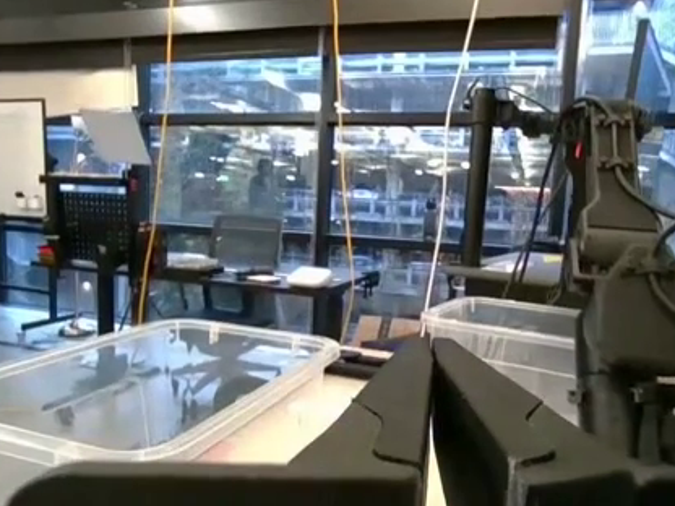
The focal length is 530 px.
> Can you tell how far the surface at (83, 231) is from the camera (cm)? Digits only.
246.1
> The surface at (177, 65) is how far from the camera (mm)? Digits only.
3752
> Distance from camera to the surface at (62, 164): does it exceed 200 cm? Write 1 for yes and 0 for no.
1
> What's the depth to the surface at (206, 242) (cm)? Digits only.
366.9
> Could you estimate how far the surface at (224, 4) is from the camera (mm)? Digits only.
3474
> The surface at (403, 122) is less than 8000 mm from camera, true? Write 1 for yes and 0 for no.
1
